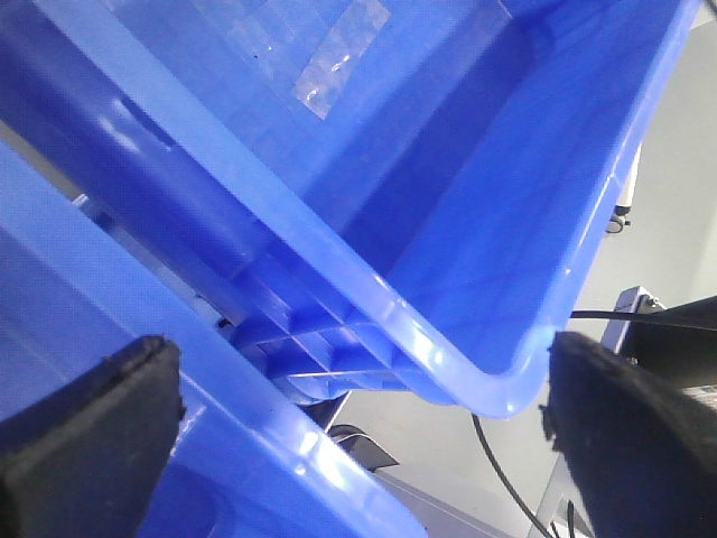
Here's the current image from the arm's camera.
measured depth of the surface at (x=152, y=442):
10.3 centimeters
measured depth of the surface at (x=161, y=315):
15.4 centimeters
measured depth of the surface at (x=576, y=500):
63.9 centimeters
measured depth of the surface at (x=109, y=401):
8.8 centimeters
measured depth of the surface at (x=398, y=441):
120.4 centimeters
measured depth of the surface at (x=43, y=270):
14.9 centimeters
